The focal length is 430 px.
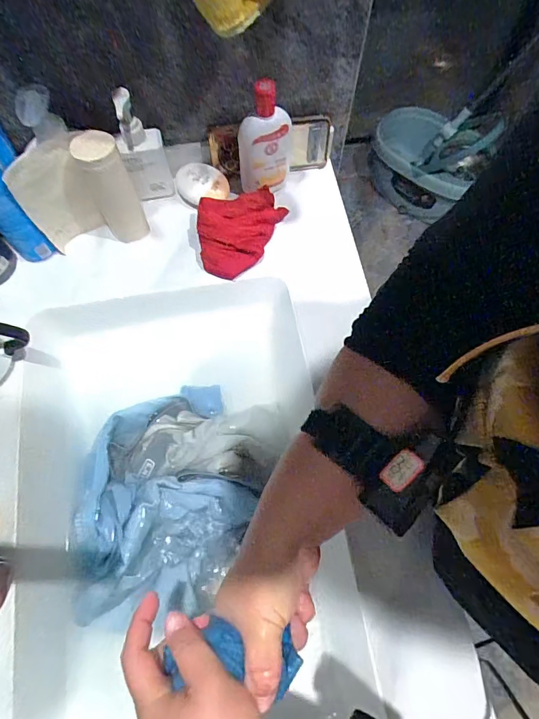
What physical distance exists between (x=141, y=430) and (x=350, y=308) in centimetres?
31.8

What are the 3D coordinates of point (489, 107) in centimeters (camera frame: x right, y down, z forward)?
(71.0, -81.3, 137.8)

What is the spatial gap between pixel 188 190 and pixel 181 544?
0.458m

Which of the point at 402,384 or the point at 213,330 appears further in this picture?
the point at 213,330

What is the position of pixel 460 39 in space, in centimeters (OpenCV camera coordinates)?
(46.6, -78.0, 104.1)

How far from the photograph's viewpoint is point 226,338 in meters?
0.609

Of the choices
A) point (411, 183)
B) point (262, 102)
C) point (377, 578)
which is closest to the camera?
point (377, 578)

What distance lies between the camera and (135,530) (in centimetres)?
52.2

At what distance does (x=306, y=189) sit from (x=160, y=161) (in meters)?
0.208

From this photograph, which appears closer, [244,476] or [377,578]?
[377,578]

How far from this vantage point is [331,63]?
1.679 ft

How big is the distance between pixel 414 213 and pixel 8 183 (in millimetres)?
1375

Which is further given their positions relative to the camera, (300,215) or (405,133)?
(405,133)

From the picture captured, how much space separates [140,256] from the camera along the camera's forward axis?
58.5 centimetres

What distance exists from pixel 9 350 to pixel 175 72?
371mm

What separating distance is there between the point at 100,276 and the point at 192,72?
27.1cm

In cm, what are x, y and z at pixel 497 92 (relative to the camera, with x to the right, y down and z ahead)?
(71.5, -83.7, 133.8)

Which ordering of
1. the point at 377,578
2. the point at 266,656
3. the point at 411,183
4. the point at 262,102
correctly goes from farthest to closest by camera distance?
the point at 411,183
the point at 262,102
the point at 377,578
the point at 266,656

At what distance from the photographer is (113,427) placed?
0.570 metres

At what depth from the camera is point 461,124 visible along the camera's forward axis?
4.699 feet

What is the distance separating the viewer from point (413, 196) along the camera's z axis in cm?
146.9

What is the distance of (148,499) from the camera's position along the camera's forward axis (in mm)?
535

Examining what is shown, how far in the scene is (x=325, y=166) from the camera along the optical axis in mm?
626
